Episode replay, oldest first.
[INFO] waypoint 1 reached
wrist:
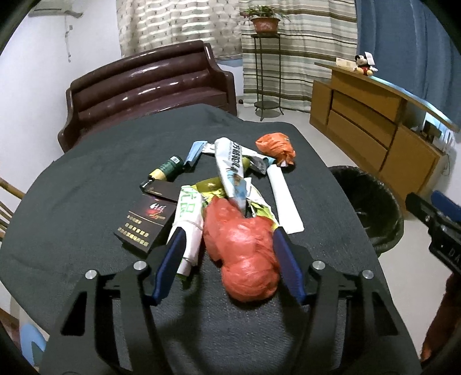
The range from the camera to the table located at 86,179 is 259 millimetres.
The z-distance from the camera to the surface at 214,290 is 125 millimetres.
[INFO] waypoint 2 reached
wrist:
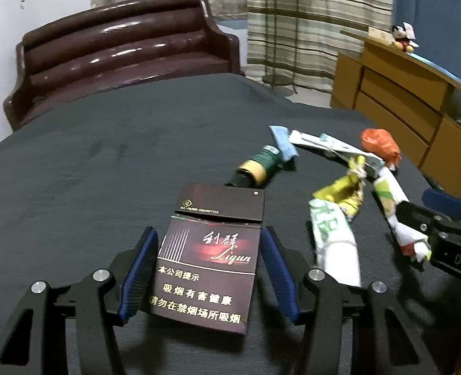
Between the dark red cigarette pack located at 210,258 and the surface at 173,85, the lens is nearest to the dark red cigarette pack located at 210,258.
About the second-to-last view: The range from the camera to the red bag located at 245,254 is 110 millimetres.
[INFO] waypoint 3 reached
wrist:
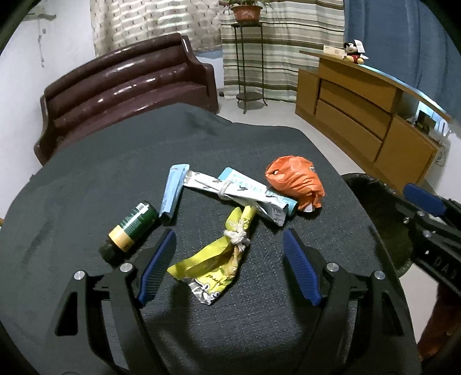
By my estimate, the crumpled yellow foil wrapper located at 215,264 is 120 millimetres from the camera.
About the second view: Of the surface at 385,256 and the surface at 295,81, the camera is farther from the surface at 295,81.
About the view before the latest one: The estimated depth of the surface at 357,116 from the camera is 326 millimetres.
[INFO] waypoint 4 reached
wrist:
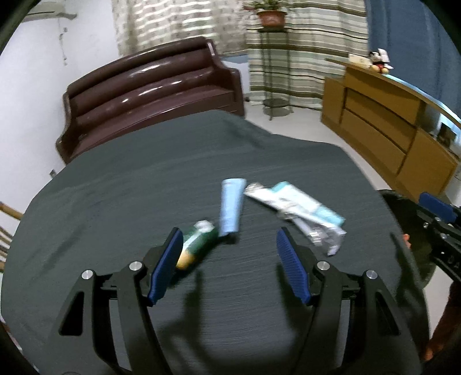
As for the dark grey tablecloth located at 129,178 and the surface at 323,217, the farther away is the dark grey tablecloth located at 129,178.
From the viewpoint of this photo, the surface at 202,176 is 229 millimetres away.
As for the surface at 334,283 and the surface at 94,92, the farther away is the surface at 94,92.
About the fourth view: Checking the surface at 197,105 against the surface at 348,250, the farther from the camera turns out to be the surface at 197,105.
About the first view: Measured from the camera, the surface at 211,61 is 1666 millimetres away.
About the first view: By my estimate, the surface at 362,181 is 361 millimetres from the camera.
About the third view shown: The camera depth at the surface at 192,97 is 1430 millimetres.
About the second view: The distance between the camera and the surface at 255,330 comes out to 119 millimetres.
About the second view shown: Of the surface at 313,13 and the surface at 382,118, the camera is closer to the surface at 382,118.
